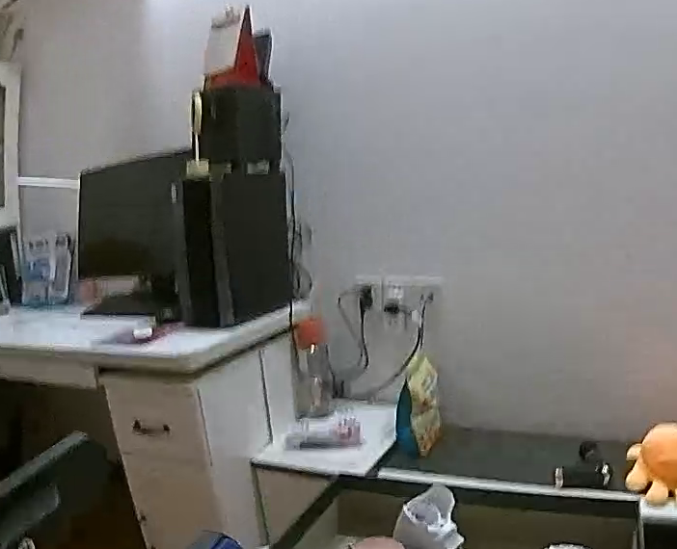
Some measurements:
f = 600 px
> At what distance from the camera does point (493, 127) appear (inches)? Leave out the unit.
54.5
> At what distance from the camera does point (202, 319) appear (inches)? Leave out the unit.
55.8
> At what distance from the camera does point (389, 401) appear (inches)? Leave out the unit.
62.3
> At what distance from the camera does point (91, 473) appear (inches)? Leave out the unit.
5.3
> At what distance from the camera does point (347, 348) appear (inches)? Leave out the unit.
63.8
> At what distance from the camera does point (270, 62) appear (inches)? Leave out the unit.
64.7
